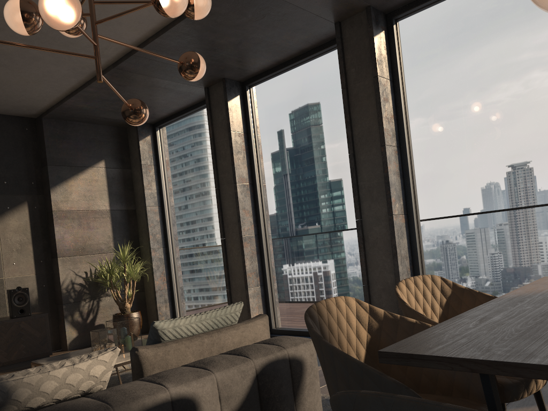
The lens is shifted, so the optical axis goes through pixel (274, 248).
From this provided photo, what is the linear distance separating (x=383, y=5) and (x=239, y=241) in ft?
9.13

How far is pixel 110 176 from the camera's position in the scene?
6675mm

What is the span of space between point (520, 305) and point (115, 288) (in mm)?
5561

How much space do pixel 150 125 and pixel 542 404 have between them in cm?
618

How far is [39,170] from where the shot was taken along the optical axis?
6.17m

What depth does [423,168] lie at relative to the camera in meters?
4.14

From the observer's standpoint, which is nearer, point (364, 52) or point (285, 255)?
point (364, 52)

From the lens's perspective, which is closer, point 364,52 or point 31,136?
point 364,52

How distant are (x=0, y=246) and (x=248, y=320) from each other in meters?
4.66

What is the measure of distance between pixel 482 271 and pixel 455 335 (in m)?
2.96

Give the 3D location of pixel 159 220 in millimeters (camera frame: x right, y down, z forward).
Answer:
(-1654, -405, 6810)

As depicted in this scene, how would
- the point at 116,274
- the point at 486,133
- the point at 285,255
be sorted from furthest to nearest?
the point at 116,274 → the point at 285,255 → the point at 486,133

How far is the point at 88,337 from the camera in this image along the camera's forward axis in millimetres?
6272

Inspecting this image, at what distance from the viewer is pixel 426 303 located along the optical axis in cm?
215

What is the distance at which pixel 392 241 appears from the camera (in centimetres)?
407

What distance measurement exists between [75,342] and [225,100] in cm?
363

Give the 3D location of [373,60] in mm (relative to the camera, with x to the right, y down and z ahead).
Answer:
(857, -1616, 4060)

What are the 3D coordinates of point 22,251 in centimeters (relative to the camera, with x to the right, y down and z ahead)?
(-316, 3, 595)

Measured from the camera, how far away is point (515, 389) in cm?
170

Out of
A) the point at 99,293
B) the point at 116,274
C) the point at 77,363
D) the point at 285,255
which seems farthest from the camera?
the point at 99,293

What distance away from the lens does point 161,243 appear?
681 cm

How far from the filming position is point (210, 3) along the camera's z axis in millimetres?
2707

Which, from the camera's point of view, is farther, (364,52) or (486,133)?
(364,52)
